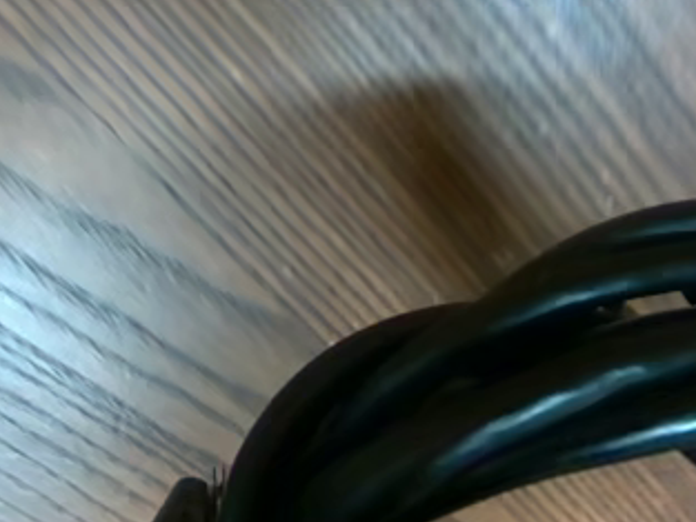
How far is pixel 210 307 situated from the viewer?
0.527 ft

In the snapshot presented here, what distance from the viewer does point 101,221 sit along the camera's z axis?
151 millimetres

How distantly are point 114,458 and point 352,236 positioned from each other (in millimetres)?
81

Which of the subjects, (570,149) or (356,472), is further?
(570,149)

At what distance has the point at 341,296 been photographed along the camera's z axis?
0.162 metres

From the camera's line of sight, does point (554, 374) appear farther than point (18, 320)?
No

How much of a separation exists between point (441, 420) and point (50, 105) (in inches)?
4.23

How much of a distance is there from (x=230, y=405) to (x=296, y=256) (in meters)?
0.041

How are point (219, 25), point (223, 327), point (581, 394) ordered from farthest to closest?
point (223, 327), point (219, 25), point (581, 394)

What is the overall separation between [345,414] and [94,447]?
110 millimetres

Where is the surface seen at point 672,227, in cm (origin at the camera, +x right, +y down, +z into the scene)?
(3.5, -0.4, 8.3)

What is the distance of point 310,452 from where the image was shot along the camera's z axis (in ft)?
0.276

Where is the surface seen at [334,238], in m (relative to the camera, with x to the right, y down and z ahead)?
(-0.003, -0.005, 0.157)

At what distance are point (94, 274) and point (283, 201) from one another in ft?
0.148

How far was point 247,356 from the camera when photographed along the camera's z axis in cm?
16.6

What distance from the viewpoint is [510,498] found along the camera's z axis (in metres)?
0.186

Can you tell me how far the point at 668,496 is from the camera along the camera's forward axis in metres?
0.190

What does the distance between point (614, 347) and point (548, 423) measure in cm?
1.0

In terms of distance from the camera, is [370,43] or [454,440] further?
[370,43]

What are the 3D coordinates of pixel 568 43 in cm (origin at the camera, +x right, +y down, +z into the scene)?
(4.3, -4.3, 14.7)

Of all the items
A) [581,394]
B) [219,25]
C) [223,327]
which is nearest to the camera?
[581,394]

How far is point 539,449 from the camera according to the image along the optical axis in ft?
0.241

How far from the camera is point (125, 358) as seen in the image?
0.163m
